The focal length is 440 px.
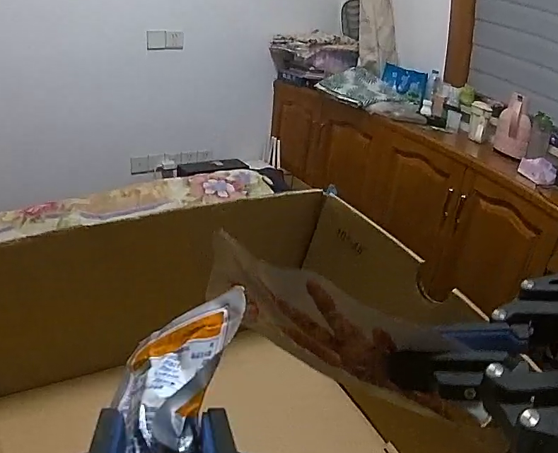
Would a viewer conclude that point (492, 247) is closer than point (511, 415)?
No

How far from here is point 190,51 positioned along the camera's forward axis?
1891mm

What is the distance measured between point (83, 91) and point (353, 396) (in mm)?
1789

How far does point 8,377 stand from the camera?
0.248 metres

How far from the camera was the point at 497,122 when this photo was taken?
4.975 ft

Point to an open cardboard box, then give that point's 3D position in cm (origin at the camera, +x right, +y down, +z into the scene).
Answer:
(64, 294), at (-13.8, 4.2, 25.4)

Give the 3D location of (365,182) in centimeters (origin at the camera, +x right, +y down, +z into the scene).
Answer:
(36.9, -19.0, 180.4)

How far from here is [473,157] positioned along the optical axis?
1.358 meters

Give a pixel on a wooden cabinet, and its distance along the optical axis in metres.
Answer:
(416, 181), 1.568 metres

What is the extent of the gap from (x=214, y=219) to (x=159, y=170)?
6.158 ft

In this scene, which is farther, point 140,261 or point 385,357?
point 140,261

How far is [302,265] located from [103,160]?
1765 millimetres

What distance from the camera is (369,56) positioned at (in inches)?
75.95

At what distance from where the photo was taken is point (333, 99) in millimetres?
1867

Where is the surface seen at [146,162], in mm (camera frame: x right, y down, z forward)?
(-623, -320, 2026)

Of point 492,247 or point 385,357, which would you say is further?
point 492,247

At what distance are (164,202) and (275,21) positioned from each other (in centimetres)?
133.2

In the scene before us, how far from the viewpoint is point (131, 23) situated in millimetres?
1679

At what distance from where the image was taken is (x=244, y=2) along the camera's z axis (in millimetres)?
1919
